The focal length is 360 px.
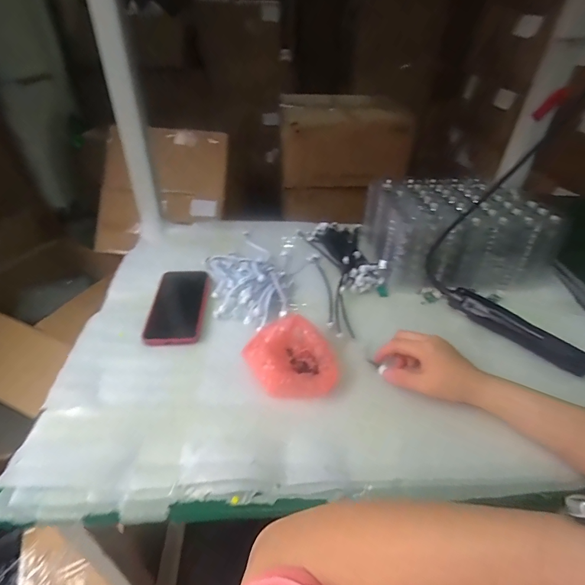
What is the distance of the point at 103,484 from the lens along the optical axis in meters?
0.360

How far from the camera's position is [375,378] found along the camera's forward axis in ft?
1.524

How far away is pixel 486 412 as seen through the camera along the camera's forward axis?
42.9 centimetres

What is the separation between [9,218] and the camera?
1.782 metres

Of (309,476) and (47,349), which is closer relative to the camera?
(309,476)

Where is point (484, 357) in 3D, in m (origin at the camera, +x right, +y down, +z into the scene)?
(0.287, 0.097, 0.536)

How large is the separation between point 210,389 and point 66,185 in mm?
2141

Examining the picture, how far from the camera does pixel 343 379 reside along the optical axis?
0.449 metres

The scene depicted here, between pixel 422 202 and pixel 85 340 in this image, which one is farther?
pixel 422 202

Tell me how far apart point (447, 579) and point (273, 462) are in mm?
213

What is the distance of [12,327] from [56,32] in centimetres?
162.8

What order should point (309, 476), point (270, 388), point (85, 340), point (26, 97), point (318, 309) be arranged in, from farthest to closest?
point (26, 97), point (318, 309), point (85, 340), point (270, 388), point (309, 476)

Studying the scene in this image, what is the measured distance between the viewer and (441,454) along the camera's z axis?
15.76 inches

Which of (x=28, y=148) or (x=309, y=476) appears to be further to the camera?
(x=28, y=148)

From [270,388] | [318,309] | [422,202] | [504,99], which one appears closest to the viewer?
[270,388]

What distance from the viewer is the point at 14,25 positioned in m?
1.724

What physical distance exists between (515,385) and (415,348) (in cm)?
12.2

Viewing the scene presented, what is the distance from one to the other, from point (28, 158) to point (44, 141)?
13.3cm

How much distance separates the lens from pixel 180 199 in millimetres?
1439

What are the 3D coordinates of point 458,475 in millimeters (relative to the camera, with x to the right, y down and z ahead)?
(179, 197, 385)

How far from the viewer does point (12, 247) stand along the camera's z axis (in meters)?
1.783

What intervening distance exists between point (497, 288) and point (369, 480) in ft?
1.371

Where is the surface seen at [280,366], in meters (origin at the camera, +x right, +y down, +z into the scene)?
(-0.015, 0.092, 0.442)
